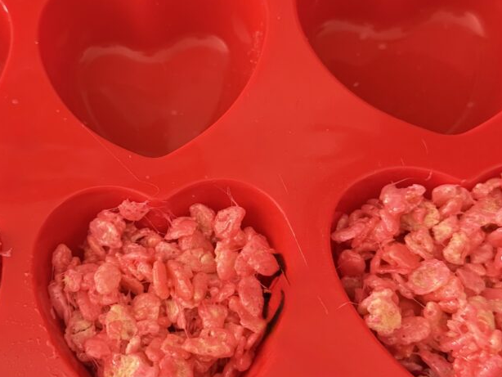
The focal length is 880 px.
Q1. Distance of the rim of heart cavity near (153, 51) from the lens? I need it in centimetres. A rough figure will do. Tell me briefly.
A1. The rim of heart cavity near (153, 51) has a depth from the camera of 26cm.

